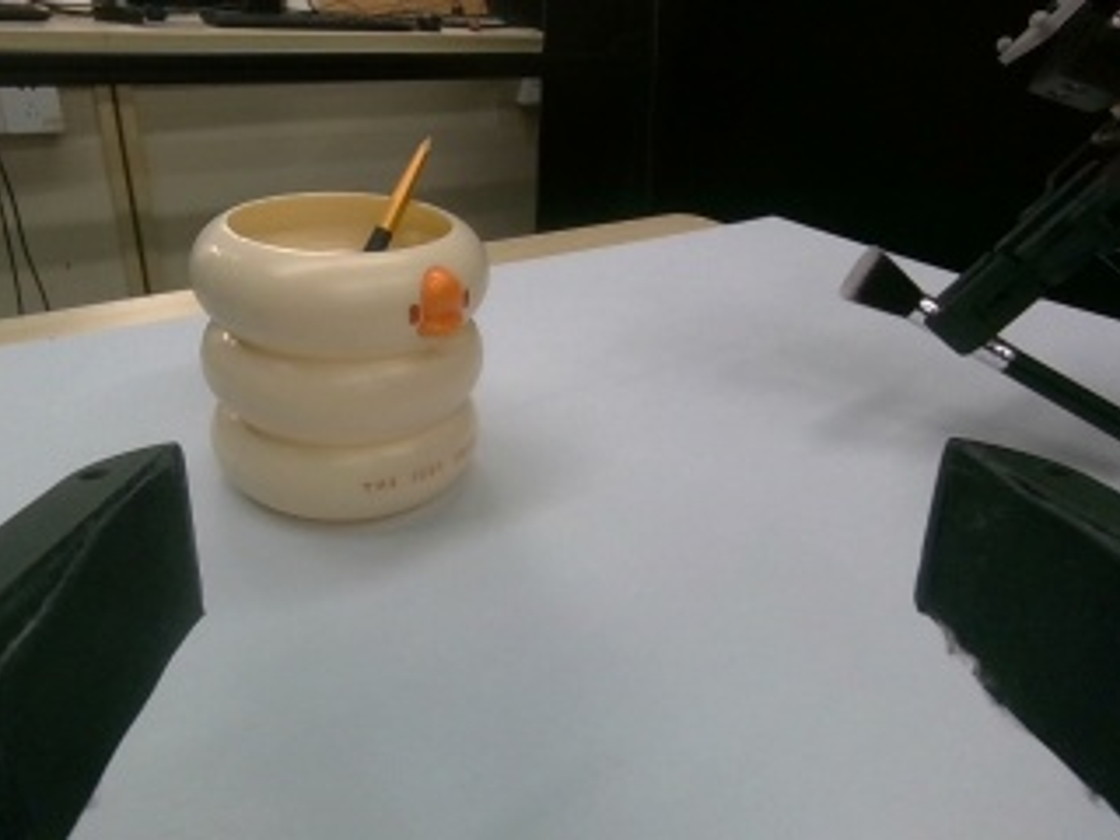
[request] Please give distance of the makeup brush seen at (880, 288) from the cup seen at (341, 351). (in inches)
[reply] Estimated: 9.8 inches.
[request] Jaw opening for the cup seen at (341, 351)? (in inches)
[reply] Somewhere near 3.8 inches.
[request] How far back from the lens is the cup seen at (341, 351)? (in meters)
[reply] It's roughly 0.237 meters from the lens.
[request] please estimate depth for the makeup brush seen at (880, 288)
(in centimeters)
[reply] 33.9 centimeters, roughly.
